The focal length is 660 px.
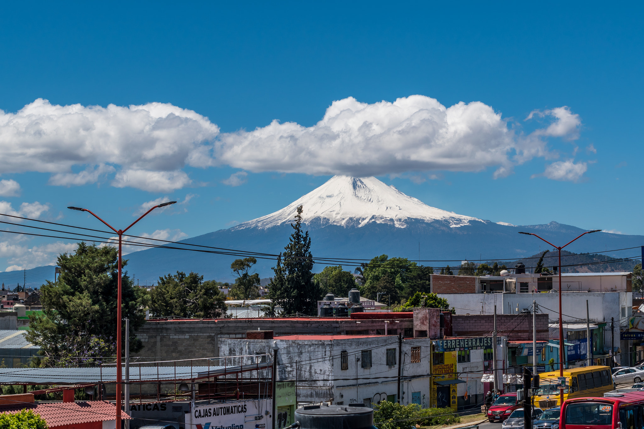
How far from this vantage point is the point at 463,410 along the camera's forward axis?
2088 inches

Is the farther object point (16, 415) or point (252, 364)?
point (252, 364)

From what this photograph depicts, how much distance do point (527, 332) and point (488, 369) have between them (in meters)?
10.1

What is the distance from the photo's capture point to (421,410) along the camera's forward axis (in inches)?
1745

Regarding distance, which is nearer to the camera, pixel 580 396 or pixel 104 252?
pixel 580 396

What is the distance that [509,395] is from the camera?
41219 mm

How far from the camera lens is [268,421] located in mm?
39969

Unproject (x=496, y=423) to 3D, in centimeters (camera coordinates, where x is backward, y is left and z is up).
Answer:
(-3984, -1056, -1267)

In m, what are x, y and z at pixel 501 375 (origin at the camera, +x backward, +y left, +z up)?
(-57.88, -15.78, -14.17)

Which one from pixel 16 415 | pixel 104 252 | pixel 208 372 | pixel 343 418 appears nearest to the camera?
pixel 343 418

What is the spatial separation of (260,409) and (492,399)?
20.4m

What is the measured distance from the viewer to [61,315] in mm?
52781

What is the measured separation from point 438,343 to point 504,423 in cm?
1969

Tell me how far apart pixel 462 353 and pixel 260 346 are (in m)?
19.5

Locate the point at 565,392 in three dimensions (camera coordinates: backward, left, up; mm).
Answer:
(-37625, -13923, -10184)

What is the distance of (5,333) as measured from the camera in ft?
211

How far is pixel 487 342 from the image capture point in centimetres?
5912

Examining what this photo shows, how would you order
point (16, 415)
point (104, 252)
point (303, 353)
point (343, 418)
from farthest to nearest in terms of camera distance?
point (104, 252)
point (303, 353)
point (16, 415)
point (343, 418)

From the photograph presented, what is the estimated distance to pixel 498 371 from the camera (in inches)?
2290

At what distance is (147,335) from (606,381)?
38048 millimetres

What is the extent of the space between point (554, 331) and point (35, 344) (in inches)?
1968

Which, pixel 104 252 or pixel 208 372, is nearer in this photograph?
pixel 208 372

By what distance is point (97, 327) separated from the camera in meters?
53.3
